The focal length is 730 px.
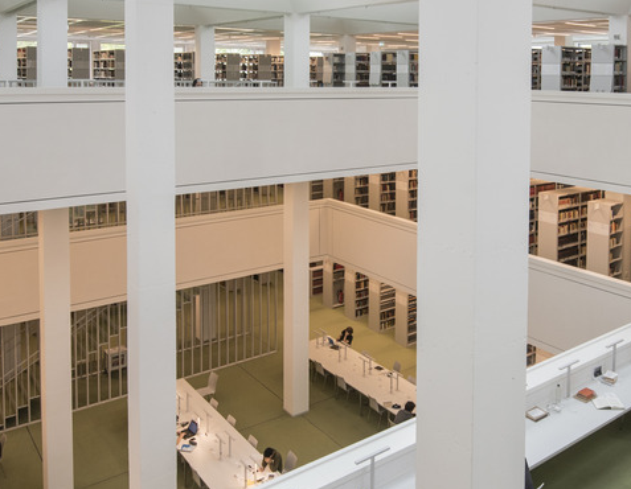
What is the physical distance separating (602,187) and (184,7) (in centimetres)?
767

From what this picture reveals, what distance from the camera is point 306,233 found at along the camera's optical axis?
36.1 ft

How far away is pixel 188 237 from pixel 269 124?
11.4ft

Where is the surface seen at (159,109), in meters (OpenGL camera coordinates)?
(-1.26, 1.10, -6.28)

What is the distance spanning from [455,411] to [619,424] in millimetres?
5353

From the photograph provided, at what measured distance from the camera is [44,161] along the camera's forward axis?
7356 mm

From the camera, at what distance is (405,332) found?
1392 cm

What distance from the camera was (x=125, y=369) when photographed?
13.1 metres

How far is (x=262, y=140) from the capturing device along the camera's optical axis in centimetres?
866

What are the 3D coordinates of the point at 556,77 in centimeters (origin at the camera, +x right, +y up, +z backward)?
(344, 238, -1023)

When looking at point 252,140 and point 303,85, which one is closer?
point 252,140

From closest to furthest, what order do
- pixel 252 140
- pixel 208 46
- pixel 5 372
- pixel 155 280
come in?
pixel 155 280 → pixel 252 140 → pixel 5 372 → pixel 208 46

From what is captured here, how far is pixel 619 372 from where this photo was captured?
7828 mm

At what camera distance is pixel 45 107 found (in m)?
7.33

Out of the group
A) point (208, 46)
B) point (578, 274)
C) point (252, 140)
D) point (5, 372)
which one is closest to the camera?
point (252, 140)

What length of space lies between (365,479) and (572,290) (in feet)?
19.3

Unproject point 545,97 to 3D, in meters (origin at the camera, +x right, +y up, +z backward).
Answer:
(3.05, 1.94, -9.49)

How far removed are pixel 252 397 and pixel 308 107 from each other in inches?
196

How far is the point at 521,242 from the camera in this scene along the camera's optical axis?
3204mm

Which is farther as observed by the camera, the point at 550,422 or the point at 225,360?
the point at 225,360

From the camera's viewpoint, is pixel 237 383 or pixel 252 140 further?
pixel 237 383

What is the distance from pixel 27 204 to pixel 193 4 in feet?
15.9

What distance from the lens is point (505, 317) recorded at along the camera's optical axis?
317cm
